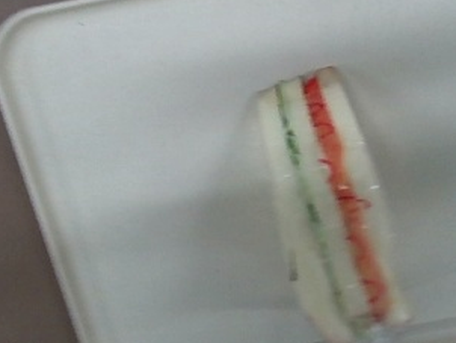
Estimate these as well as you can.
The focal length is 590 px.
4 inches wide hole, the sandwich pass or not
yes
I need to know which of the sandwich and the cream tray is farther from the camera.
the cream tray
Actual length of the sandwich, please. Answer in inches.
5.7 inches
